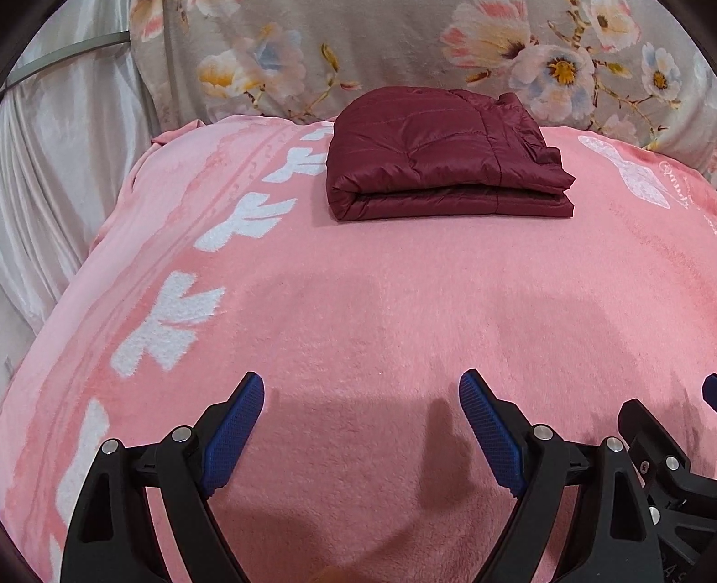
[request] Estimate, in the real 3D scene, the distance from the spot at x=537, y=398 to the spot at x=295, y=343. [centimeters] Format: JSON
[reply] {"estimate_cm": 14}
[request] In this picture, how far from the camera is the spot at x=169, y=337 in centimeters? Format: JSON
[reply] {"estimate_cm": 18}
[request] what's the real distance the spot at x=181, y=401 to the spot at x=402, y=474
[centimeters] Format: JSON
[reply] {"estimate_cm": 14}
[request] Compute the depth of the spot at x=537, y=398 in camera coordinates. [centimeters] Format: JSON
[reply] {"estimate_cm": 12}
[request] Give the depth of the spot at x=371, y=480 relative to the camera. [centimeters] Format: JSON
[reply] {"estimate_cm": 11}
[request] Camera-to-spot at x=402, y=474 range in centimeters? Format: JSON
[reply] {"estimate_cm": 11}
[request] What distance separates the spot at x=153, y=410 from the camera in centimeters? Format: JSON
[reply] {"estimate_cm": 14}
